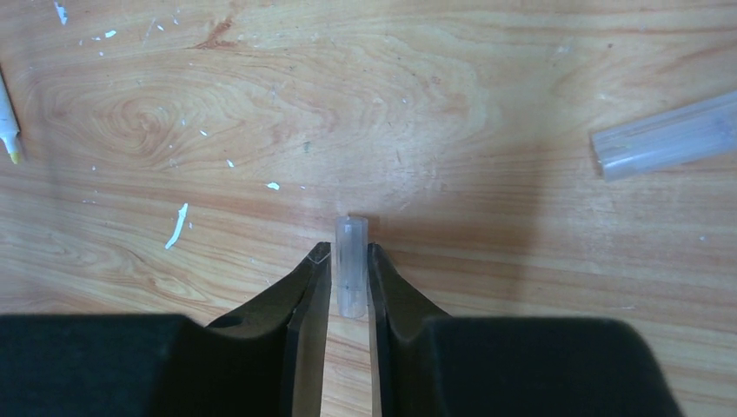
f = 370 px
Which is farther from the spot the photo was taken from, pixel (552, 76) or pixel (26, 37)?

pixel (26, 37)

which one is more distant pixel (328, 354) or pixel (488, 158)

pixel (328, 354)

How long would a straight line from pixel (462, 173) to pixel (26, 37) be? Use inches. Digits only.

11

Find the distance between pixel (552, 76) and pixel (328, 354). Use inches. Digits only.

6

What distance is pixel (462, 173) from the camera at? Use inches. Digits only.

5

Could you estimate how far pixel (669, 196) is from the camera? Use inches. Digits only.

4

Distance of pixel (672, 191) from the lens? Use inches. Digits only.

4

